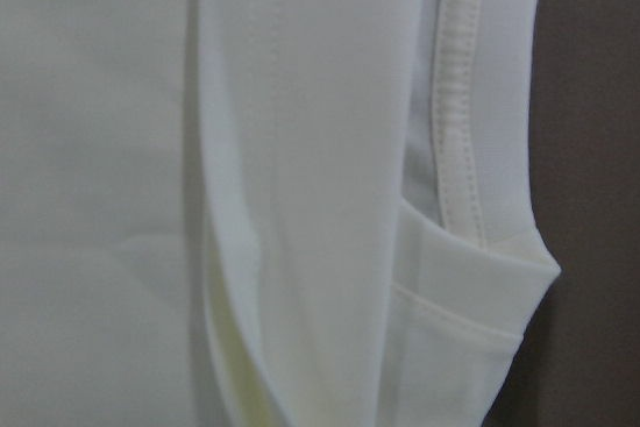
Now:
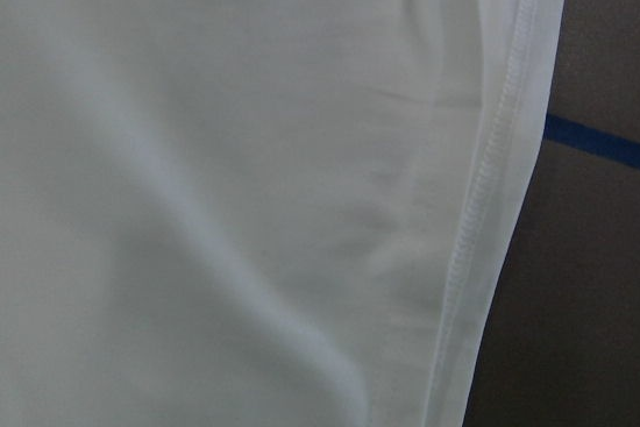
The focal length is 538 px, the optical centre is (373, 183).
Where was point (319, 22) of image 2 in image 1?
out of view
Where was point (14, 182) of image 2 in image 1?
out of view
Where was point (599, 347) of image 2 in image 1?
out of view
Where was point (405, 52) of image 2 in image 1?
out of view
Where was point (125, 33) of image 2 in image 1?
out of view
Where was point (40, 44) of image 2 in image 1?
out of view
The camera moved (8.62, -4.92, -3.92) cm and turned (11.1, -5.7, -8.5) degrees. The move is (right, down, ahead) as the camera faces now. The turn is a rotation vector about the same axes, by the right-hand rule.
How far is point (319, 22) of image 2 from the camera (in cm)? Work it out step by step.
Match in image 1: out of view, so can't triangulate
Estimated depth ≈ 20.2 cm
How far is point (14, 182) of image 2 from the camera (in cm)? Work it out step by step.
Match in image 1: out of view, so can't triangulate
Estimated depth ≈ 18.5 cm
